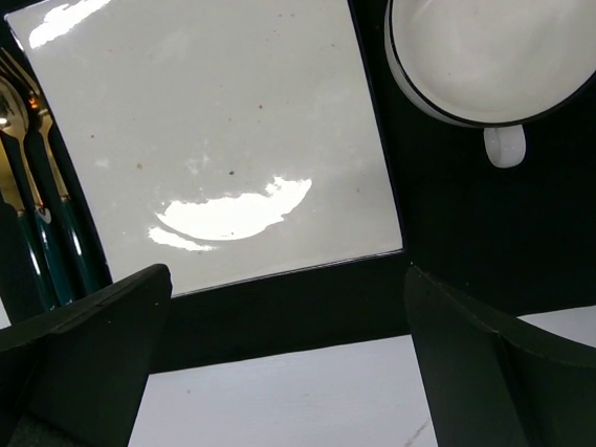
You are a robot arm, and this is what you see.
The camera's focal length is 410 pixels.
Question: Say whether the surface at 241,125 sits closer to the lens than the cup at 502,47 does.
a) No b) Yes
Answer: a

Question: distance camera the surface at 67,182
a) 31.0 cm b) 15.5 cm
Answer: a

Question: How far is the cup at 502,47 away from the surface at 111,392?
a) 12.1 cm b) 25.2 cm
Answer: b

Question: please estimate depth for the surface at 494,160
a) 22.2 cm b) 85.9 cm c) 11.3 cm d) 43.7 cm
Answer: a

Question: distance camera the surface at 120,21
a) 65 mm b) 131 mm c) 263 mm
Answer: c

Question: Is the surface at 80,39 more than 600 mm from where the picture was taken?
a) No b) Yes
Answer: a

